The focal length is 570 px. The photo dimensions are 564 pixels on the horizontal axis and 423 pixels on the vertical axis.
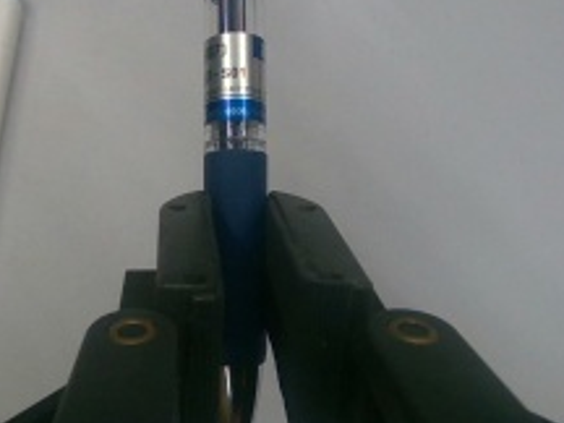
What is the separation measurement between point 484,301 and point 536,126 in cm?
7.6

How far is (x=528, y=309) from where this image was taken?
0.742ft

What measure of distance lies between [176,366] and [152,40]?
19.8 centimetres

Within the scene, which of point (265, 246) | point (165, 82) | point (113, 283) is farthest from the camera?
point (165, 82)

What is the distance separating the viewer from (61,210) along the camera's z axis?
0.677ft

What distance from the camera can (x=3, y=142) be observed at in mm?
209

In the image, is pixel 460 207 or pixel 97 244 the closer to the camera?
pixel 97 244

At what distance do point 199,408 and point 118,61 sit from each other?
0.186 metres

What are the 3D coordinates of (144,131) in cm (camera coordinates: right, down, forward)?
(-5.5, -3.2, 22.1)

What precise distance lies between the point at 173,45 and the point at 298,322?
0.608ft

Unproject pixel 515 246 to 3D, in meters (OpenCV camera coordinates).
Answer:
(0.085, 0.013, 0.232)

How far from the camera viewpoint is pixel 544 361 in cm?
22.1

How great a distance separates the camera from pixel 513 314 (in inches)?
8.84

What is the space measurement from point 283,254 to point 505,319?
0.166 m

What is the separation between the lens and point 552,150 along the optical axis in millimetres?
246

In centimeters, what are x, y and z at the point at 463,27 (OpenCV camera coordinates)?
(7.5, -7.8, 25.6)

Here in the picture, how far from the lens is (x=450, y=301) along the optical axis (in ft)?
0.728

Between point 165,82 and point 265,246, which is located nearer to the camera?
point 265,246

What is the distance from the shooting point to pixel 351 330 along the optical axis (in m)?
0.075

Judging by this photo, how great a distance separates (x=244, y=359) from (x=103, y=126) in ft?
0.511

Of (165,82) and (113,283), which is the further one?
(165,82)

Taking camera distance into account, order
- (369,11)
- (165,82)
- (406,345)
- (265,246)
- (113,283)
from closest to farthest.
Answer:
(406,345) < (265,246) < (113,283) < (165,82) < (369,11)

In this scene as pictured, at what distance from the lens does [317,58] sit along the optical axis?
24.1cm
